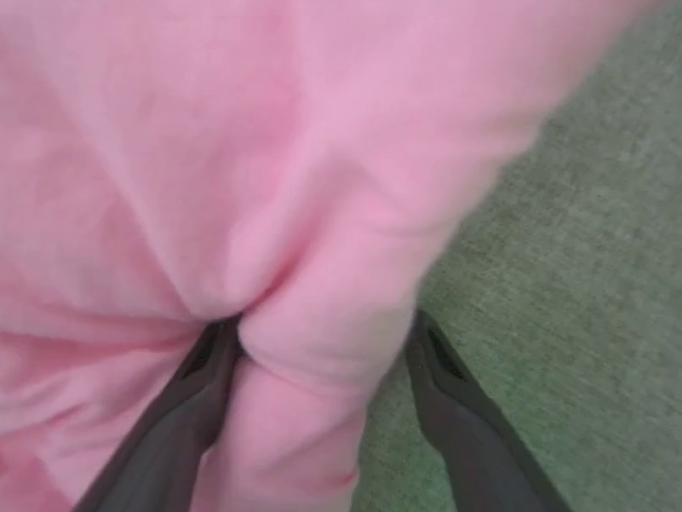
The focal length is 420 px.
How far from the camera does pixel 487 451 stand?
0.069 metres

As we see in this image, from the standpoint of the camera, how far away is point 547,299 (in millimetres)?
96

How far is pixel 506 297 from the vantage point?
0.095 metres

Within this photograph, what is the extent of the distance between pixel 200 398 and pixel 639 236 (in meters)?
0.100

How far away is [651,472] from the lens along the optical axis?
0.328 feet

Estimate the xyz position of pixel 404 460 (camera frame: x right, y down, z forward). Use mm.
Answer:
(15, 48, 98)

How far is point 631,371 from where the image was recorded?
9.8cm

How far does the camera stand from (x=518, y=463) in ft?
0.215

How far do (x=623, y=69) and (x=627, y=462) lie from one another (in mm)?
91

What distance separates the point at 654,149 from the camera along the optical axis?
0.316 feet

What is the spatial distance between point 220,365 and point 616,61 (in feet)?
0.355

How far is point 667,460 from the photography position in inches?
3.94

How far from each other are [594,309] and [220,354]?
8.4cm

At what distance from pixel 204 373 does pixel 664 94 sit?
0.118 meters

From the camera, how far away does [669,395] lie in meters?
0.099

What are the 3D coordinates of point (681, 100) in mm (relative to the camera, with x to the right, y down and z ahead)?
(78, -35, 97)

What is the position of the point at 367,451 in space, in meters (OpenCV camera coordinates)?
(0.006, 0.046, 0.098)

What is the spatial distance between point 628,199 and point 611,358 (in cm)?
3.6
